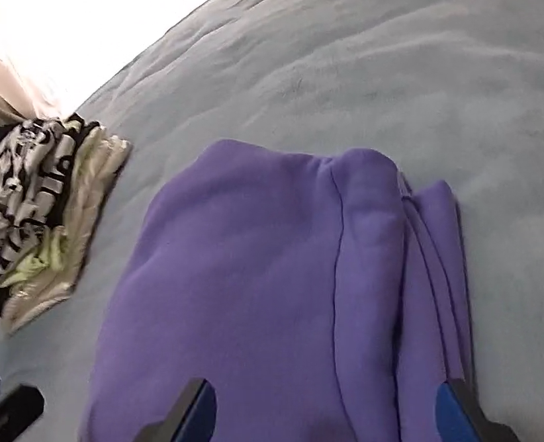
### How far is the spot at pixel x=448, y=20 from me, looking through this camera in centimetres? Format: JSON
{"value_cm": 36.7}

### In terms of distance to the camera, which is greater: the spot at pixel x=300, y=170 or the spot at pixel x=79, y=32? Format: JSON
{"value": "spot at pixel x=79, y=32"}

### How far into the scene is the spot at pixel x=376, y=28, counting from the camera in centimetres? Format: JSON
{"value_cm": 43.3}

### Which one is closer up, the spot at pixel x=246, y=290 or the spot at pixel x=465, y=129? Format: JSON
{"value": "spot at pixel x=246, y=290"}

